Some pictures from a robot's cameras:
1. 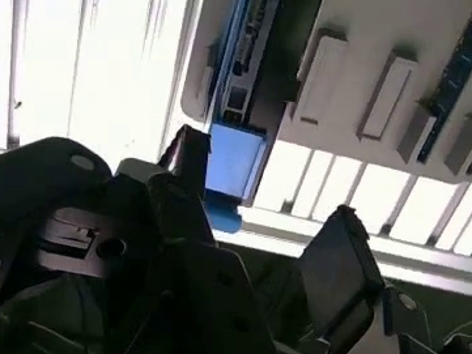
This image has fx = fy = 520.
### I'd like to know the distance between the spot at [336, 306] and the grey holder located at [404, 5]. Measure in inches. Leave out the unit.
9.3

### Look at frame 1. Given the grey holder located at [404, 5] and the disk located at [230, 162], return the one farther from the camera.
grey holder

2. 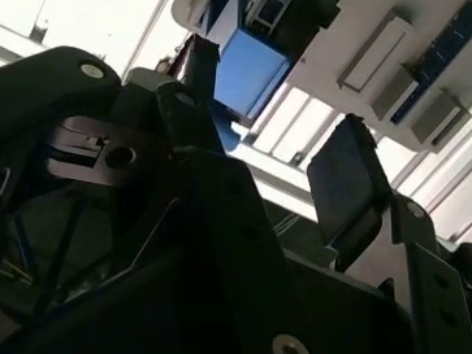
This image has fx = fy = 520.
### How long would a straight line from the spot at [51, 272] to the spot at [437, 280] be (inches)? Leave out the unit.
47.6

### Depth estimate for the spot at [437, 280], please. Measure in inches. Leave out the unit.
3.9

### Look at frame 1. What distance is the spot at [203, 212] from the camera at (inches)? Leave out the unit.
4.6

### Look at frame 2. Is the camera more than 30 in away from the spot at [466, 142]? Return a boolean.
false

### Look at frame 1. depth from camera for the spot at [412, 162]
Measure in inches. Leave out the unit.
13.2

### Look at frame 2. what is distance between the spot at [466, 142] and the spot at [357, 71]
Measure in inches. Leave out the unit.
4.5

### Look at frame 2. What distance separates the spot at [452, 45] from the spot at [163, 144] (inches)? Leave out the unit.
10.3

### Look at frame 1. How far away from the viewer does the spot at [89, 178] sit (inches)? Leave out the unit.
4.1

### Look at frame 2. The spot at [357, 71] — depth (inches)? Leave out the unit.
12.9

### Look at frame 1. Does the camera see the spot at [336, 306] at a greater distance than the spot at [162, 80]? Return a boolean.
false

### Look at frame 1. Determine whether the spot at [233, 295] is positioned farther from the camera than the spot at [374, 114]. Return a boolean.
false

